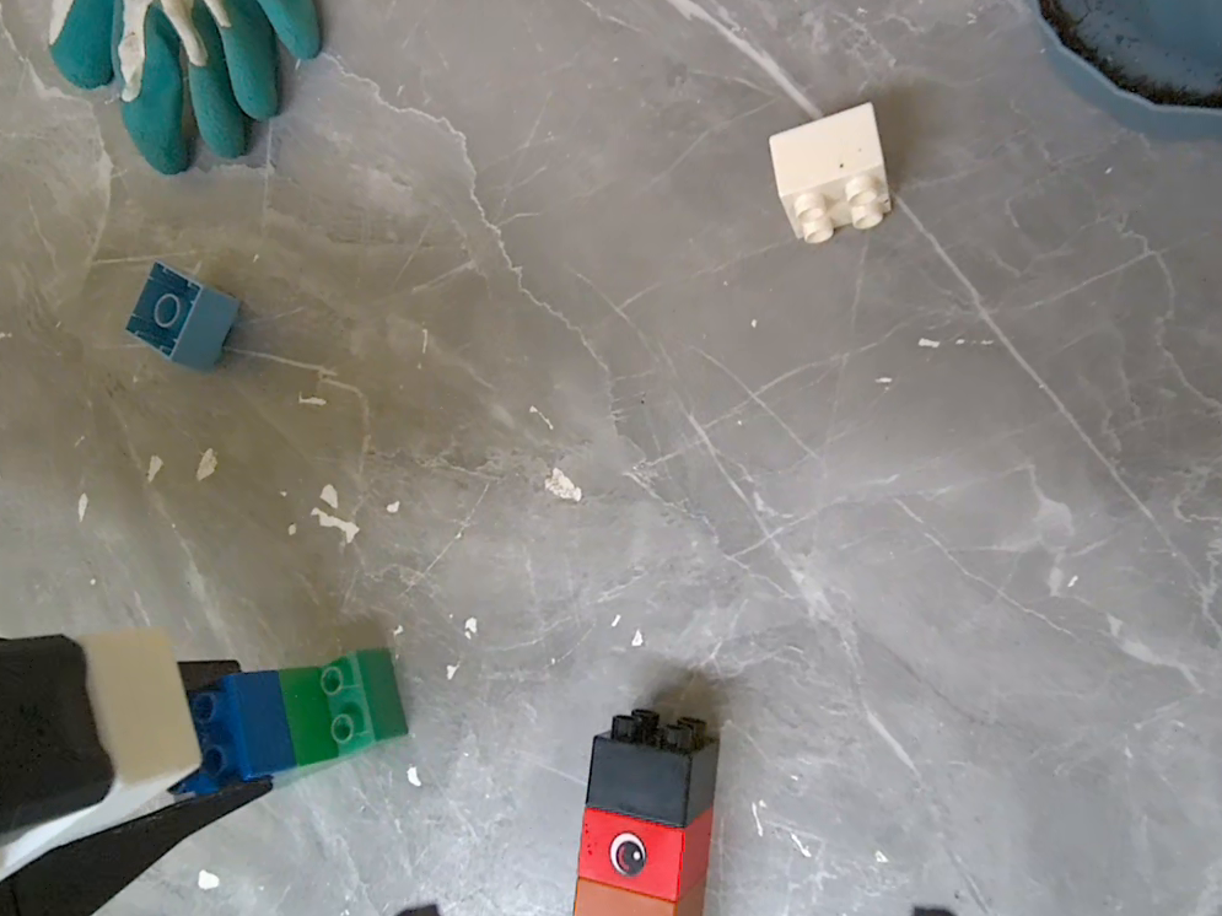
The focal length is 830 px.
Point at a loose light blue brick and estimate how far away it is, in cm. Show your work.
Position in the image: (181, 317)
Endpoints: (137, 298), (226, 341)
Apparent size = √((226 − 137)² + (341 − 298)²) = 99 px
Physical size ≈ 4.1 cm
Depth = focal length × physical size / apparent size = 830 × 4.1 / 99 = 34.4 cm
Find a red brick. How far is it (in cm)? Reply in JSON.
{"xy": [645, 845], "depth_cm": 23.9}
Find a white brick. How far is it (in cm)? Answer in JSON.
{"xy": [838, 170], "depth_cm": 25.0}
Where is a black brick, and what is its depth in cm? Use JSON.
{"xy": [651, 769], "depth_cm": 24.2}
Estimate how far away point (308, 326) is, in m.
0.350
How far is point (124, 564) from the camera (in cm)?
36.5
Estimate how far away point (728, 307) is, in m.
0.292
